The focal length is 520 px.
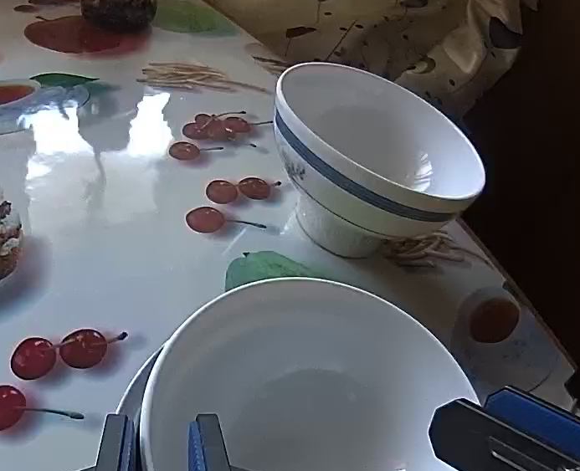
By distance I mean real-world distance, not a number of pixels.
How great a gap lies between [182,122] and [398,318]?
0.680 ft

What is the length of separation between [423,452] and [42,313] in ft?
0.524

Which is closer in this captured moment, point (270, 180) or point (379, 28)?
point (270, 180)

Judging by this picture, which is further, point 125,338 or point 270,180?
point 270,180

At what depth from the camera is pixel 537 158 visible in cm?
90.5

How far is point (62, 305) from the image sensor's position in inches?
7.93

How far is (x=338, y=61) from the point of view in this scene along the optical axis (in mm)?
563

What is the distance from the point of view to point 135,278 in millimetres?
224

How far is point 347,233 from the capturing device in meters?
0.259

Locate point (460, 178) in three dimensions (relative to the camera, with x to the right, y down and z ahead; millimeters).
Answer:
(91, -31, 261)

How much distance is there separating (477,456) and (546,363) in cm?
18.7

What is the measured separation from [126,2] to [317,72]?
21.0 cm

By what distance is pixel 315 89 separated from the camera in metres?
0.269

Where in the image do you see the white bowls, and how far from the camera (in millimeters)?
[320, 417], 163 millimeters

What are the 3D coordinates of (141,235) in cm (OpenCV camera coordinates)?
(-7.2, 0.0, 24.4)

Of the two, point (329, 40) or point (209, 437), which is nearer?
point (209, 437)

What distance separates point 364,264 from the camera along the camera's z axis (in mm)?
281

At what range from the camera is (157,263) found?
235 mm
